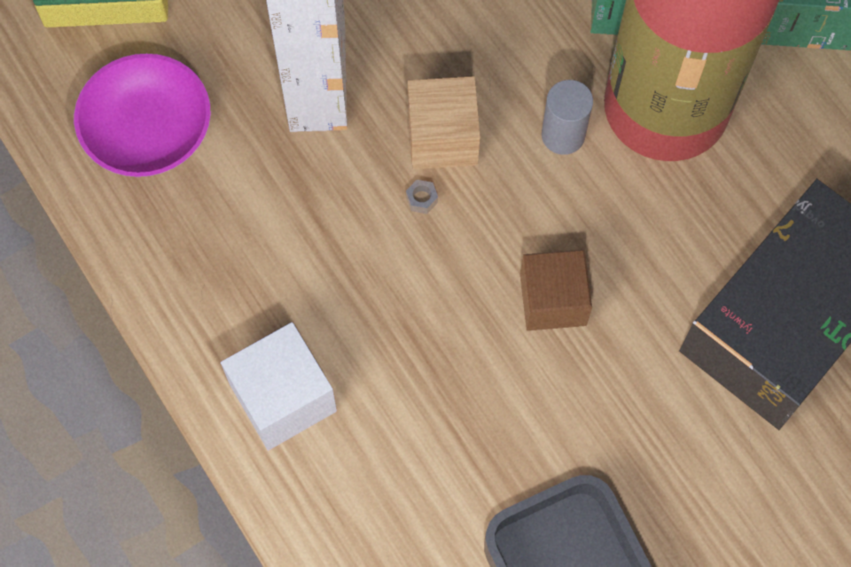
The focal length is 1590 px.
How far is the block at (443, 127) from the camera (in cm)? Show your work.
Physical span ≈ 6.0 cm
Endpoints: (441, 79), (446, 167)
Span in pixels = √((446 − 441)² + (167 − 79)²) = 88 px
Depth = focal length × physical span ÷ span in pixels = 1590 × 6.0 ÷ 88 = 108.4 cm
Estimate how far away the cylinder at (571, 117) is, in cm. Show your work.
Physical span ≈ 2.9 cm
Endpoints: (544, 112), (587, 121)
Span in pixels = √((587 − 544)² + (121 − 112)²) = 44 px
Depth = focal length × physical span ÷ span in pixels = 1590 × 2.9 ÷ 44 = 104.8 cm
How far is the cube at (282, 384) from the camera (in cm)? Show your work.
Physical span ≈ 5.2 cm
Endpoints: (243, 407), (317, 364)
Span in pixels = √((317 − 243)² + (407 − 364)²) = 86 px
Depth = focal length × physical span ÷ span in pixels = 1590 × 5.2 ÷ 86 = 96.1 cm
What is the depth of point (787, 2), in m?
1.068
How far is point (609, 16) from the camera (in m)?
1.100
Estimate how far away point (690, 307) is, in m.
1.054
